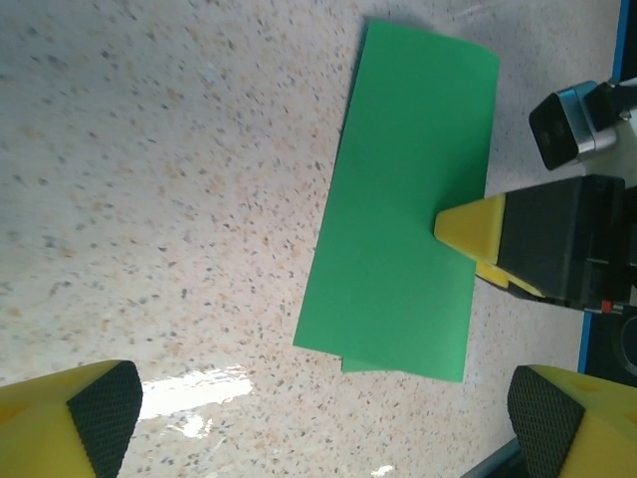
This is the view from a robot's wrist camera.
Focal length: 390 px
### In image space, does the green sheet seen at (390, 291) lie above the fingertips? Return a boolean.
true

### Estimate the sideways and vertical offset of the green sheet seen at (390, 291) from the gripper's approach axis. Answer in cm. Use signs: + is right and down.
(4, 5)

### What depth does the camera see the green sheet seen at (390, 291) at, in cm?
22

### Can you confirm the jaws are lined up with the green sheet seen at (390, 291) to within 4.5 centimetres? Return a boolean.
false

